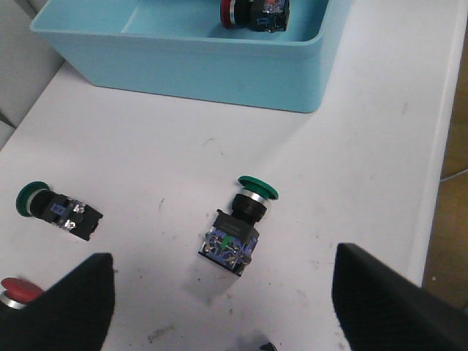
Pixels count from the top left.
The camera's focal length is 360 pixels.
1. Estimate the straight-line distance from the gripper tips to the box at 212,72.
0.243m
